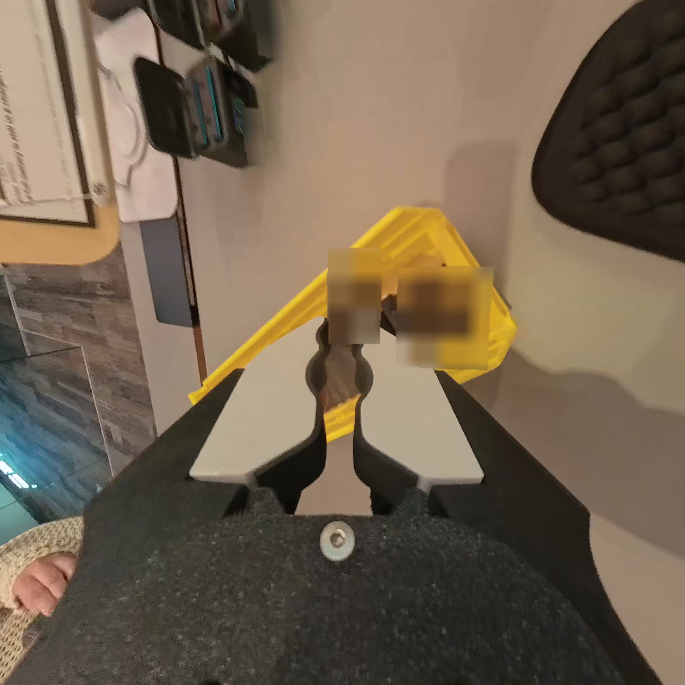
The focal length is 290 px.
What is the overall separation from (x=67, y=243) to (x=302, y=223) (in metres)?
0.24

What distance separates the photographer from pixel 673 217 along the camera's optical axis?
0.556 ft

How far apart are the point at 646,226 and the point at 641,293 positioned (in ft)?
0.15

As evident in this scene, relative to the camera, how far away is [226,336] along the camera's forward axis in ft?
1.36

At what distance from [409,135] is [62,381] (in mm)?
3644

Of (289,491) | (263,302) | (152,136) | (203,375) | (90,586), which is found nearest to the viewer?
(90,586)

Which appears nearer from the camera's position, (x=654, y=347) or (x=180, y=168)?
(x=654, y=347)

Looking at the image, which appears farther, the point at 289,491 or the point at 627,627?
the point at 627,627

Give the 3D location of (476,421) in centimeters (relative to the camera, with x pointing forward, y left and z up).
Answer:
(7.7, -3.6, -2.1)

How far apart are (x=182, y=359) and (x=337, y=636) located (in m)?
0.51

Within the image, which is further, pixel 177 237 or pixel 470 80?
pixel 177 237

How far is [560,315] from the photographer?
0.729 ft

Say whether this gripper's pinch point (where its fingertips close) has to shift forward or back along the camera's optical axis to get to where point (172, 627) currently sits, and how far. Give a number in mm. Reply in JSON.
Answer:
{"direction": "back", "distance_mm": 104}

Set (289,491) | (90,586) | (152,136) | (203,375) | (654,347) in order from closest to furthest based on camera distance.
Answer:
(90,586) → (289,491) → (654,347) → (152,136) → (203,375)

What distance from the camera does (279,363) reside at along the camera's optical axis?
96 millimetres

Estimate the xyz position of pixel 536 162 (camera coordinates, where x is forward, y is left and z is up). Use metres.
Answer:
(0.201, -0.136, 0.126)

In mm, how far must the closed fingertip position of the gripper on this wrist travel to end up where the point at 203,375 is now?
395

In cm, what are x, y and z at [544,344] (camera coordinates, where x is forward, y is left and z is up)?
(23.1, -16.3, -0.2)

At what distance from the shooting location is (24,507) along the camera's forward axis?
4.21 meters

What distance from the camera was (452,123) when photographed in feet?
0.74

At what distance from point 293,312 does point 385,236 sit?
3.52 inches

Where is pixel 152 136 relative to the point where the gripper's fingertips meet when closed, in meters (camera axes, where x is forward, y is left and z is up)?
(0.120, 0.173, 0.179)

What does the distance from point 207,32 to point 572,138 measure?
1.019ft

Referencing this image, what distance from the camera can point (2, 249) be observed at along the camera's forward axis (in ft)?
0.90

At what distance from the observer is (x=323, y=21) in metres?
0.25

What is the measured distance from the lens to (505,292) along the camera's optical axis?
23.7 centimetres

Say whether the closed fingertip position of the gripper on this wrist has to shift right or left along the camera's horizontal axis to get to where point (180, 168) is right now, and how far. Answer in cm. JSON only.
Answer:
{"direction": "left", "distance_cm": 21.1}
